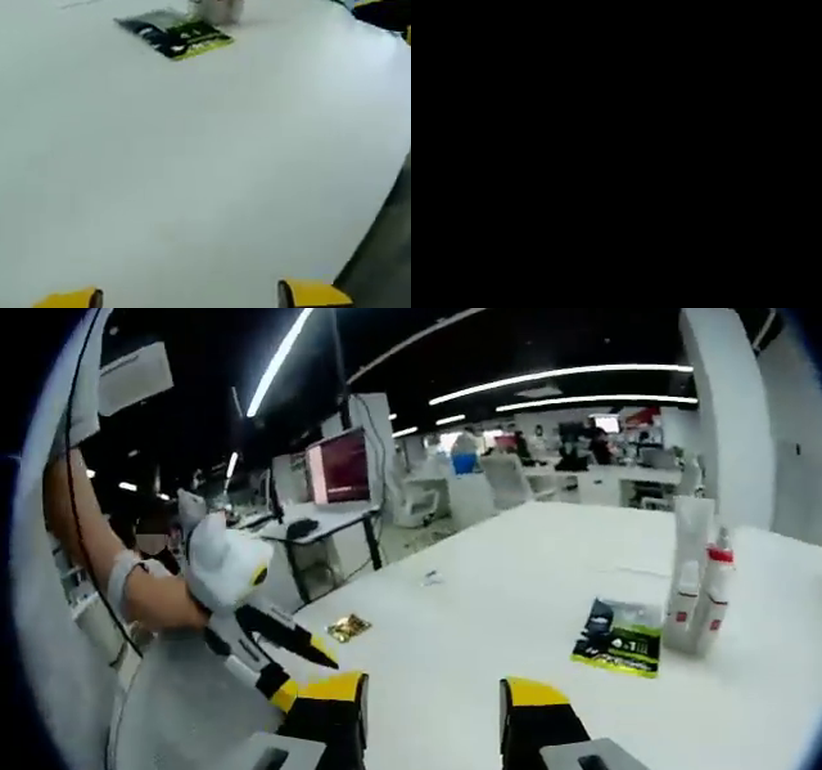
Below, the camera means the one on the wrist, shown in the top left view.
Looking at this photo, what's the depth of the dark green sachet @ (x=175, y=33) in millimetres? 369 mm
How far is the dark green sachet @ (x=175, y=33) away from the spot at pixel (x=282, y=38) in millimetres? 185 mm
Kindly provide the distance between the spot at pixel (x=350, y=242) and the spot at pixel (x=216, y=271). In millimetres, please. 112 mm
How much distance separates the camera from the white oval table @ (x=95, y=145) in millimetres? 219 mm
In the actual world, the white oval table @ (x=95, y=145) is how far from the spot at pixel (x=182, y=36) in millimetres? 223 mm
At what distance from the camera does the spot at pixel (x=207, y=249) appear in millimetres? 176 mm
